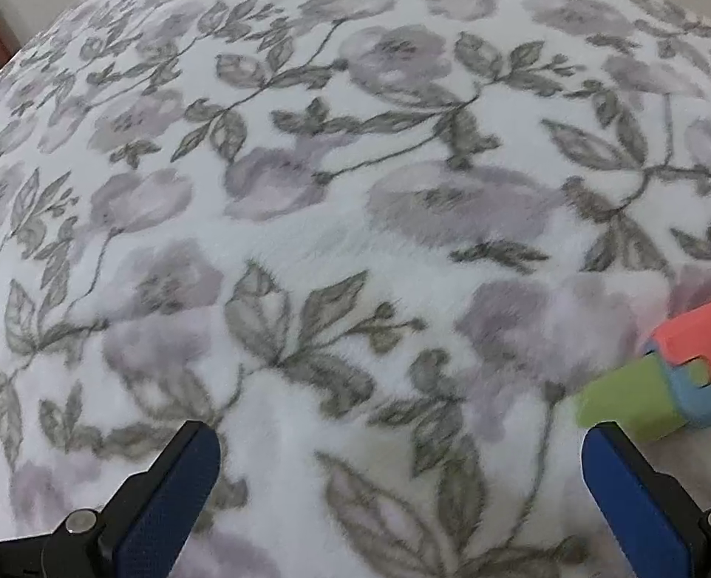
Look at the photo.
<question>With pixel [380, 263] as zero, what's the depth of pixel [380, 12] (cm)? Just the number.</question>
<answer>9.3</answer>
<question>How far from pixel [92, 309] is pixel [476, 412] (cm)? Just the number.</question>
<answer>17.8</answer>
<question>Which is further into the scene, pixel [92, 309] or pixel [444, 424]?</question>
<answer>pixel [92, 309]</answer>
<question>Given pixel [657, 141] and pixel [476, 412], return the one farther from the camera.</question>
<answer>pixel [657, 141]</answer>
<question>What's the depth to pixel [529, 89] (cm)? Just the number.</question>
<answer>21.5</answer>
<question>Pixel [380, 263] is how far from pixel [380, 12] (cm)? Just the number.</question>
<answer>20.3</answer>
